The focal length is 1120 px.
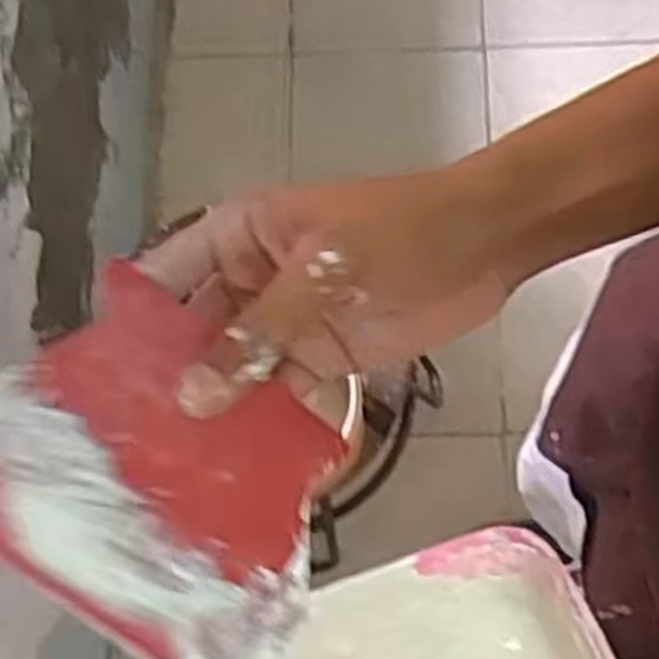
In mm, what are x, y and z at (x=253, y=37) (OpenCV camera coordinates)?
(-121, -461, 1743)

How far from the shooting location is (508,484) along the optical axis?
4.996ft

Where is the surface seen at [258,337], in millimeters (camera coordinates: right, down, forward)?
(-23, 3, 361)

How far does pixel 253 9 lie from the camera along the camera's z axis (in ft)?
5.68

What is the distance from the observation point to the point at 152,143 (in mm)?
1749

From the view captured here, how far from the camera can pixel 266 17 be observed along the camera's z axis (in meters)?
1.76

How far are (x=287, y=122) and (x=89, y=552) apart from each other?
158.0 centimetres

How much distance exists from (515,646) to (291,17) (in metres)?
1.45

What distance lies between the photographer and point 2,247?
3.629 feet

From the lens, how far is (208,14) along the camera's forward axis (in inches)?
67.19

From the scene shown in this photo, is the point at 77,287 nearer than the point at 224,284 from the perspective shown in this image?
No

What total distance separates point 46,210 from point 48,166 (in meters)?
0.05

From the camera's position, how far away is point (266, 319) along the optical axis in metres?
0.36

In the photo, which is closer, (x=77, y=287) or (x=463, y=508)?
(x=77, y=287)

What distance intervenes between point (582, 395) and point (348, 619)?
193 millimetres

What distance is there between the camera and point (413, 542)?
1492mm

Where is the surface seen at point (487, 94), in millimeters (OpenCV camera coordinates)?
(248, -369, 1730)

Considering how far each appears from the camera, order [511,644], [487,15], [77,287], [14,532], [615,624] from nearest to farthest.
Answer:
[14,532], [511,644], [615,624], [77,287], [487,15]

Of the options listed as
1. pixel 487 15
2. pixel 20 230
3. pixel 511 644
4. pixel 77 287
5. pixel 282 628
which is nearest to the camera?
pixel 282 628

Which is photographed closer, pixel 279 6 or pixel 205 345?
pixel 205 345

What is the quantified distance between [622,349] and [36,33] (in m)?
0.89

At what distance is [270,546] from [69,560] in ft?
0.23

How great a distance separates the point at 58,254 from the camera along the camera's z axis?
1.27 metres
